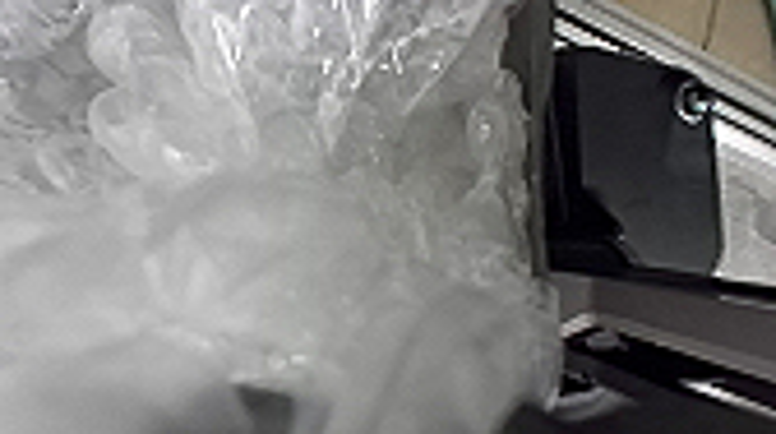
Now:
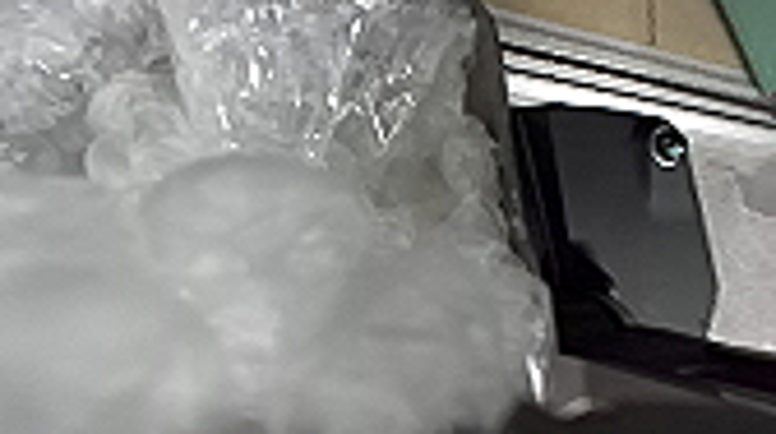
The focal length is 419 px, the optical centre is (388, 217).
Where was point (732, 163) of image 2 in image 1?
[751, 185]
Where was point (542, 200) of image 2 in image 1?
[568, 152]
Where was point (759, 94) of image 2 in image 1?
out of view
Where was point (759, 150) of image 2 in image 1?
out of view
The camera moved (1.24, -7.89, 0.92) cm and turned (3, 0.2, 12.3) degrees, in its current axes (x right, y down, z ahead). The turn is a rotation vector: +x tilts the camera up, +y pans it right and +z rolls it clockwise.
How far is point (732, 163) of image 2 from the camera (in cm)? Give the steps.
Match in image 1: (751, 185)
Lens distortion: small
Without the rotation = (751, 185) rotated by (-3, -0.2, -12.3) degrees = (733, 131)
Disparity in y = 131 - 163 = -32 px
Pixels from centre = 131 - 217 = -86 px
Depth = (focal length · move down - pixels from centre · move ahead) / disparity = (419 · (-7.89) - (-86) · 0.92) / (-32) = (-3305.91 - (-79.12)) / (-32) = -3226.79 / (-32) = 100.8 cm
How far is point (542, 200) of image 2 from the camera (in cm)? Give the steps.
Match in image 1: (568, 152)
Lens distortion: small
Without the rotation = (568, 152) rotated by (-3, -0.2, -12.3) degrees = (549, 138)
Disparity in y = 138 - 200 = -62 px
Pixels from centre = 138 - 217 = -79 px
Depth = (focal length · move down - pixels from centre · move ahead) / disparity = (419 · (-7.89) - (-79) · 0.92) / (-62) = (-3305.91 - (-72.68)) / (-62) = -3233.23 / (-62) = 52.1 cm
